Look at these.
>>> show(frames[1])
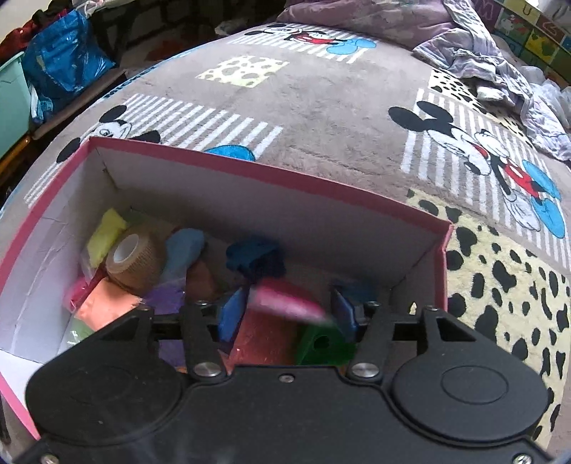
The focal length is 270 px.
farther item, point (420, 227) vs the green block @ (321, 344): green block @ (321, 344)
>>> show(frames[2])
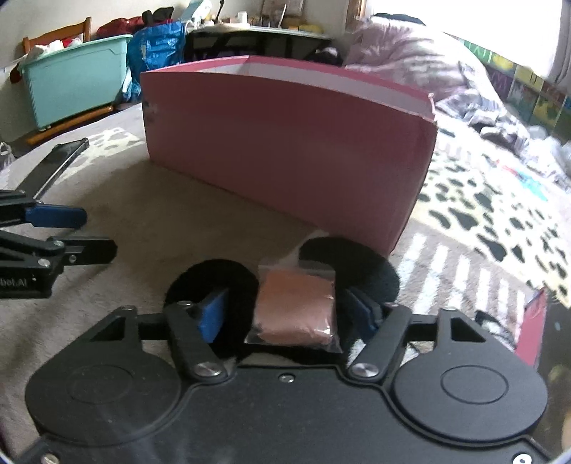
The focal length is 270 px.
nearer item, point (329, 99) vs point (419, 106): point (329, 99)
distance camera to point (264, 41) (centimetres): 172.8
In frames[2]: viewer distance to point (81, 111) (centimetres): 75.3
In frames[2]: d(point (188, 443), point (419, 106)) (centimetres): 36.3
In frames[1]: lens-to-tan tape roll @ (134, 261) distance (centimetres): 16.1
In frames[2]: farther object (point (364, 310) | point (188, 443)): point (364, 310)
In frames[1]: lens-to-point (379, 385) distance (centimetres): 5.2
